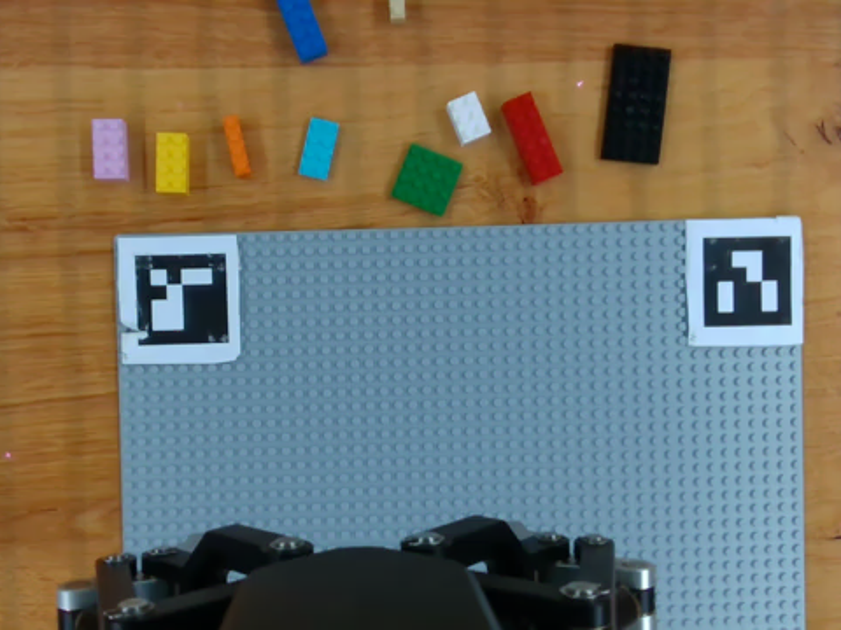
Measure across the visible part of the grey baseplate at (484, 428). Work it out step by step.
Actual size: about 38.1 cm
Edges: (122, 433), (802, 424)
Size in pixels = sqrt((802 - 122)^2 + (433 - 424)^2) = 680 px
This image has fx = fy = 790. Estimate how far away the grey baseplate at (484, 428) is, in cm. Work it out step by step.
Distance from the camera = focal length * actual size / size in pixels = 790 * 38.1 / 680 = 44.3 cm
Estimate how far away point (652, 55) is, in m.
0.44
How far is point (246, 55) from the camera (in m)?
0.44
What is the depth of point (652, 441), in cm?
44.6
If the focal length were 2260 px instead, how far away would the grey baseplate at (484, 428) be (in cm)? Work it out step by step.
Distance from the camera = focal length * actual size / size in pixels = 2260 * 38.1 / 680 = 126.6 cm
